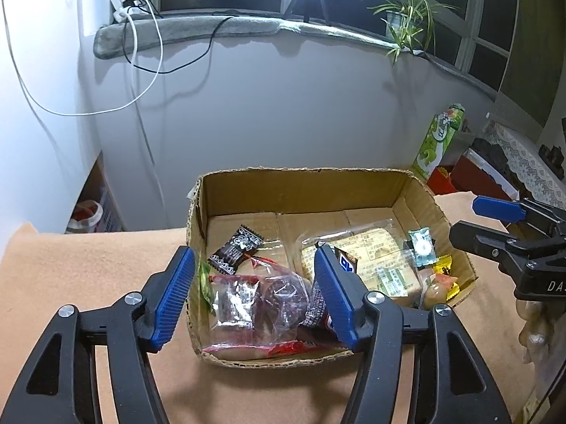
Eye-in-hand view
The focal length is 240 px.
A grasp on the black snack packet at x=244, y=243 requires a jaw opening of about 23 millimeters.
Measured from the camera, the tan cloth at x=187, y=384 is 137 millimeters away.
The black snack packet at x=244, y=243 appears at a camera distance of 225 millimeters.
